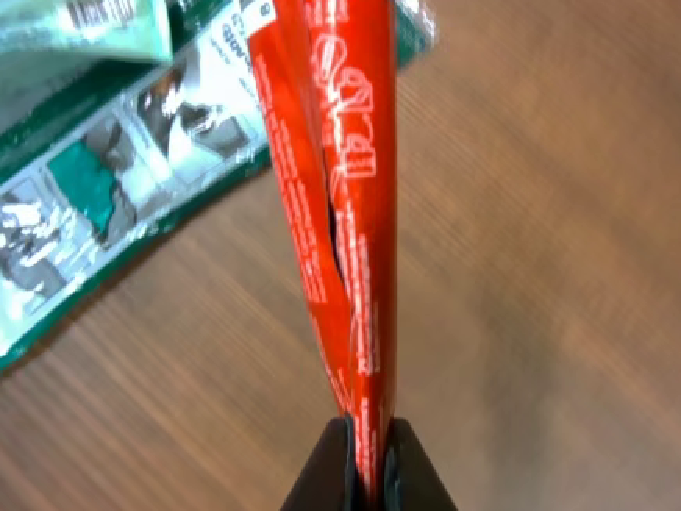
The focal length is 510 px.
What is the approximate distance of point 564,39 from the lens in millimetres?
220

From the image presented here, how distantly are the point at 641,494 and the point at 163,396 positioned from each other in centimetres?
22.4

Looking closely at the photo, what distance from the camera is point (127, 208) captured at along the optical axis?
0.753 ft

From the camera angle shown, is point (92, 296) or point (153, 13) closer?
point (153, 13)

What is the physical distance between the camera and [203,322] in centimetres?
24.2

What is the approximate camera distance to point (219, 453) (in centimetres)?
24.1

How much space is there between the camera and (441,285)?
22.8cm

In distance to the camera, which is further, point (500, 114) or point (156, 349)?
point (156, 349)

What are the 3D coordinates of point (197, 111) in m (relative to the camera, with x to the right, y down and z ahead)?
(-0.062, -0.063, 0.227)

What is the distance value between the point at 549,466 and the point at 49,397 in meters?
0.238

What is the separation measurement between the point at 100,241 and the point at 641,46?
25.6 cm

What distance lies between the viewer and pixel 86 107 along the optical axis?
0.773 ft

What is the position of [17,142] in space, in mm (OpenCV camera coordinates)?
(-147, -52, 240)

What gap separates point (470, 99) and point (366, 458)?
0.620 feet

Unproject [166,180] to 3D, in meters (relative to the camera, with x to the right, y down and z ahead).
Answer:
(-0.076, -0.033, 0.227)

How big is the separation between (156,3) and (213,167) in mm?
71

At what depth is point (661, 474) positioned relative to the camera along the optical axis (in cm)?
21.6

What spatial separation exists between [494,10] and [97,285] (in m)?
0.221

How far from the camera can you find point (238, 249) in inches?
9.42

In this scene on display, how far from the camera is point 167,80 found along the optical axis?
23.1 cm
